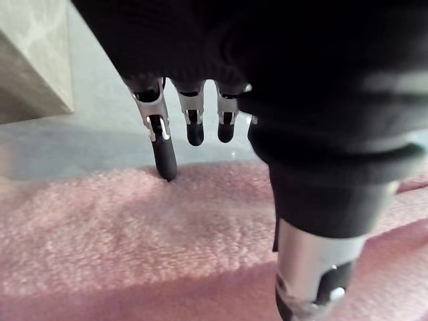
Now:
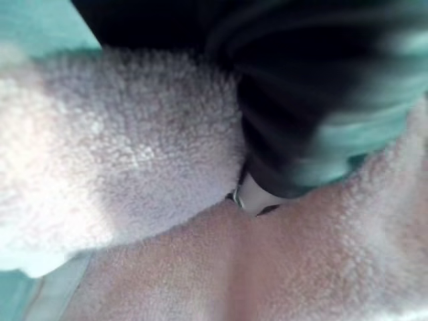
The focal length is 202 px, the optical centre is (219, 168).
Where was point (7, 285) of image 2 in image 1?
out of view
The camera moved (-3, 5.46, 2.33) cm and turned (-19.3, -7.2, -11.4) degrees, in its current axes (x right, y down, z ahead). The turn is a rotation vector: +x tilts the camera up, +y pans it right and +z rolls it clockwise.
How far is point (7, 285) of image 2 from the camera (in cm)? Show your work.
Match in image 1: out of view, so can't triangulate
Depth ≈ 9.8 cm
